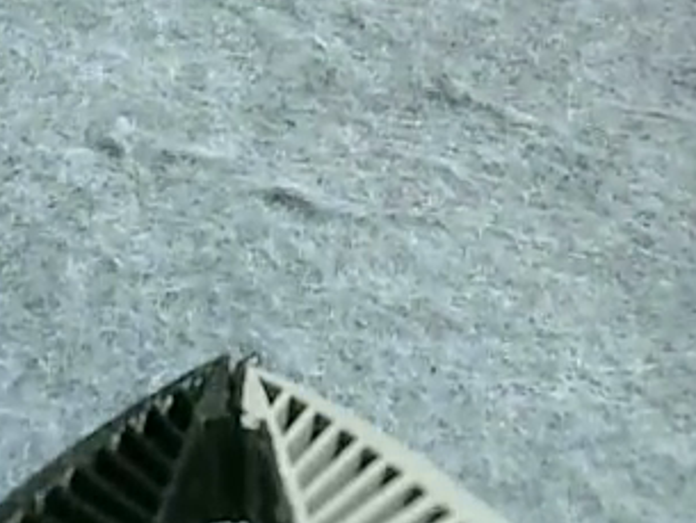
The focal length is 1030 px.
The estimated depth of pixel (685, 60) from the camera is 8.8 in.
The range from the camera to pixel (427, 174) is 7.9 in.
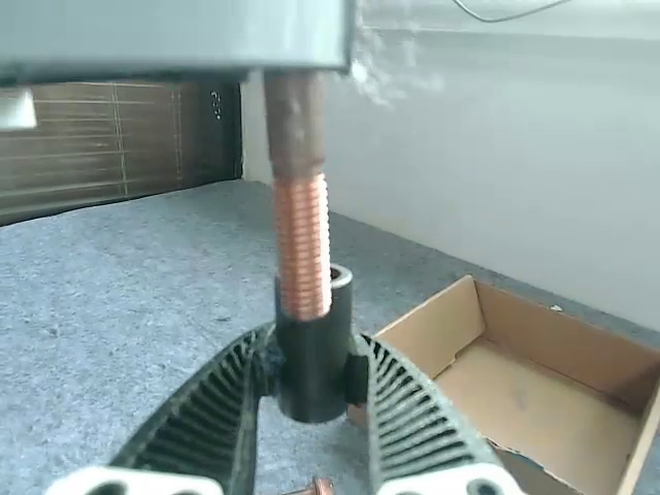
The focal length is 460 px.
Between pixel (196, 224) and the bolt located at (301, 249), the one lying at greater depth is pixel (196, 224).
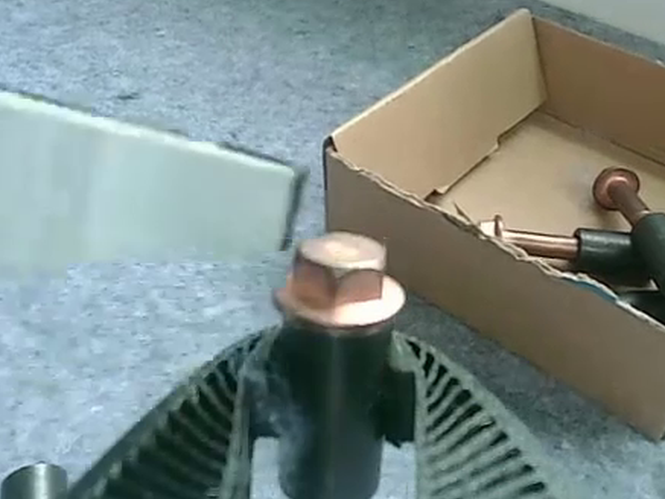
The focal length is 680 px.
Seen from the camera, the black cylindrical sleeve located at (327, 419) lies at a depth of 4.3 in.
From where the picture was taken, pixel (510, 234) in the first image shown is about 7.8 in away.
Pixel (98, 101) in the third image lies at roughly 14.5 in from the camera.
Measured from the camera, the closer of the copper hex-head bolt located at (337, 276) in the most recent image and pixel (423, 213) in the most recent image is the copper hex-head bolt located at (337, 276) in the most recent image.
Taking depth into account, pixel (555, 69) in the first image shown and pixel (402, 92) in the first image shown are 1.3 in apart.
